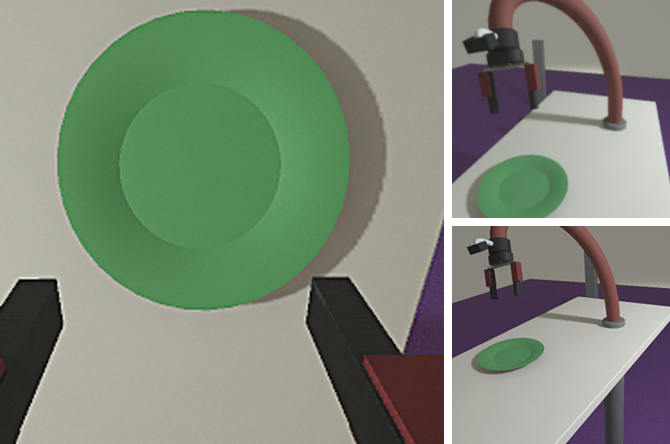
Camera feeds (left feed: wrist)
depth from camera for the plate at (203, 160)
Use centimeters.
Somewhere near 33 cm.
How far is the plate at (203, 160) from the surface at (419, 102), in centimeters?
Around 16 cm.
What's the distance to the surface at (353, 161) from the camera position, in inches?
Somewhere near 13 in.
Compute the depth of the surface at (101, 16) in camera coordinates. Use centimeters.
It's 33 cm away.
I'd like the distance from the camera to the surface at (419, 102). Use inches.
About 12 in from the camera.
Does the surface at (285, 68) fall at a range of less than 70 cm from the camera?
Yes
